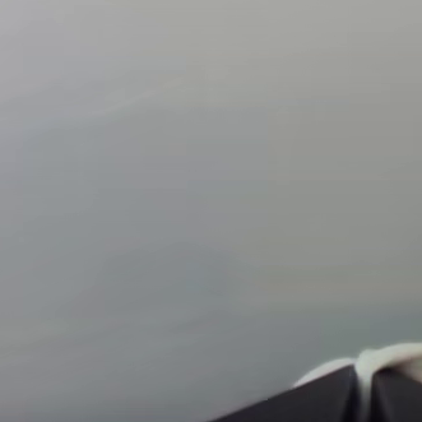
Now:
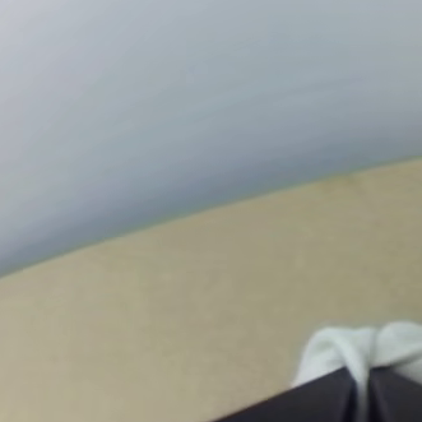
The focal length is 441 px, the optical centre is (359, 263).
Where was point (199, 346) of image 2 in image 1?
out of view
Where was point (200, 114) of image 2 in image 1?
[91, 365]
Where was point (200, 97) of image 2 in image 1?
[88, 345]
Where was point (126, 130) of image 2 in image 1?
[11, 364]
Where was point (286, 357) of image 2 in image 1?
out of view
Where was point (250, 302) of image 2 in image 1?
out of view
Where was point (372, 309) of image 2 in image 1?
out of view
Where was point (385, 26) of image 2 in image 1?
[345, 262]
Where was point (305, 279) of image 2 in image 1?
out of view
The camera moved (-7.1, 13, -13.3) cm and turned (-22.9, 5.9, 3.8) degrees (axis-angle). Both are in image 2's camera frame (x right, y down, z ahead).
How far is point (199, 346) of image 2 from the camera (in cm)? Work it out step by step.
Match in image 1: out of view, so can't triangulate
Depth ~ 33.6 cm
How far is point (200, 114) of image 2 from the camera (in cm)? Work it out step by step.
Match in image 1: (91, 365)
Lens distortion: too large to triangulate
Depth ~ 40.5 cm
